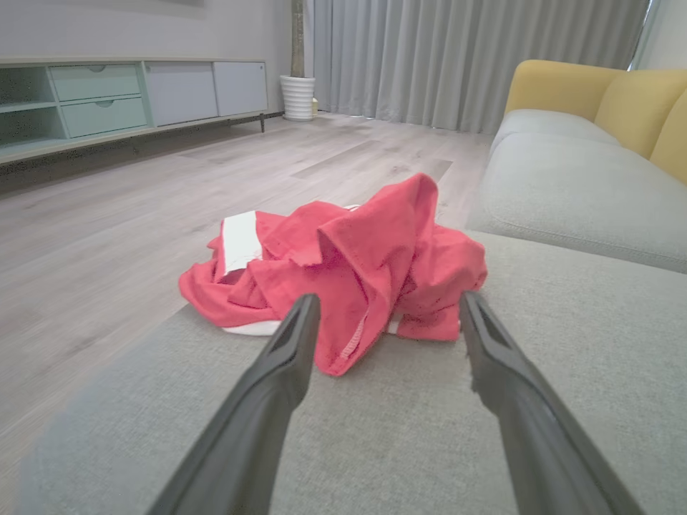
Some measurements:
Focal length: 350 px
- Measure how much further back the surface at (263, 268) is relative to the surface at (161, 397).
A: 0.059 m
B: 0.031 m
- A: 0.059 m
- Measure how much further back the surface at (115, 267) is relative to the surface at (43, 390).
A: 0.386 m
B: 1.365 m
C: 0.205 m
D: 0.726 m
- A: 0.386 m
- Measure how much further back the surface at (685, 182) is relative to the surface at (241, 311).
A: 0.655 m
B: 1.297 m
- A: 0.655 m
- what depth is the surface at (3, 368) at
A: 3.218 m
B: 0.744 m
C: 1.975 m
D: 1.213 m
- B: 0.744 m
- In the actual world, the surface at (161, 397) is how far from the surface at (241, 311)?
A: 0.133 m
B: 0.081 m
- B: 0.081 m
